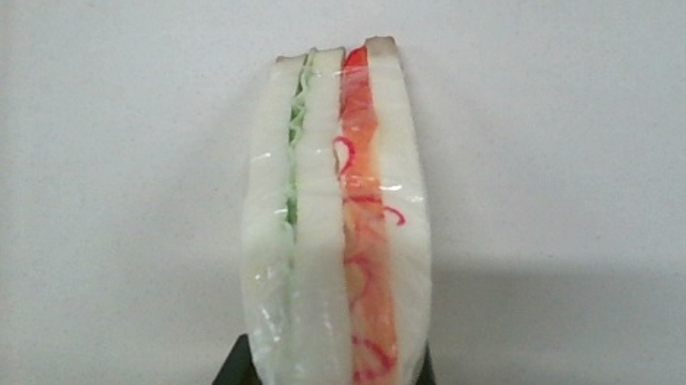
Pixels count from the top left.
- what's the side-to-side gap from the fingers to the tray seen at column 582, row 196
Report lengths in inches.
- It's 3.6 in to the right.
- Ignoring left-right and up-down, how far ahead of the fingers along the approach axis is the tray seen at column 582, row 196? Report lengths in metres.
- Still 0.064 m.
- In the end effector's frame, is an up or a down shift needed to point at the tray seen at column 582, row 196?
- Move up.
